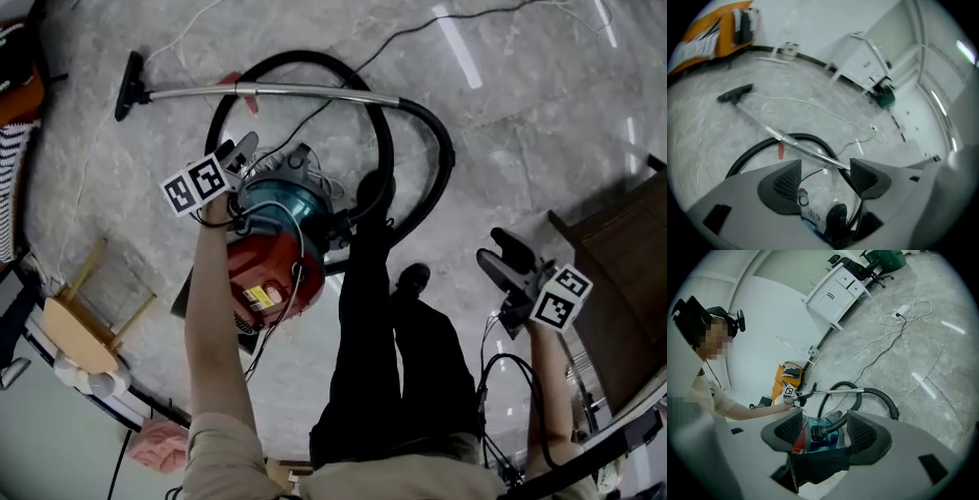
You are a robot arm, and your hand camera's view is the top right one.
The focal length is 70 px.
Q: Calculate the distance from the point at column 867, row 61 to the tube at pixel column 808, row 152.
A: 1390 mm
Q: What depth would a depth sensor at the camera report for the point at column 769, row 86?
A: 460 mm
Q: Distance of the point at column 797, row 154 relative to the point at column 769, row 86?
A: 557 mm
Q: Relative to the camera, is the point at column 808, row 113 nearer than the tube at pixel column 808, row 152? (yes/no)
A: no
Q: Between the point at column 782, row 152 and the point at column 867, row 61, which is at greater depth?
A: the point at column 867, row 61
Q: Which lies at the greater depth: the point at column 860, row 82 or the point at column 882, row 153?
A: the point at column 860, row 82
